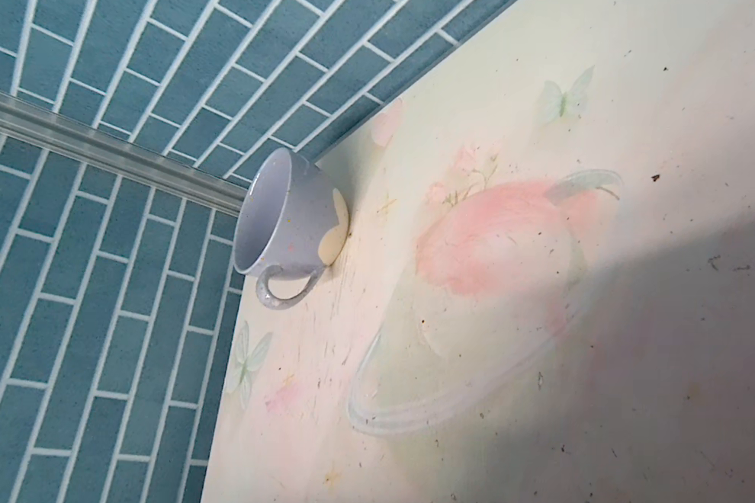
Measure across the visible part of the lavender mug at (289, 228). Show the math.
Actual size ≈ 12.1 cm
Edges: (257, 295), (319, 170)
Size in pixels = √((319 − 257)² + (295 − 170)²) = 140 px
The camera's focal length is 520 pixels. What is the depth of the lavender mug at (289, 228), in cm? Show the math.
Distance = focal length × actual size ÷ size in pixels = 520 × 12.1 ÷ 140 = 44.9 cm
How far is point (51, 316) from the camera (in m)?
0.605
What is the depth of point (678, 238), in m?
0.255
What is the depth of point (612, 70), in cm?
32.0
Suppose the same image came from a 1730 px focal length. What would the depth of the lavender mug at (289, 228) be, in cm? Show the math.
Distance = focal length × actual size ÷ size in pixels = 1730 × 12.1 ÷ 140 = 149.5 cm
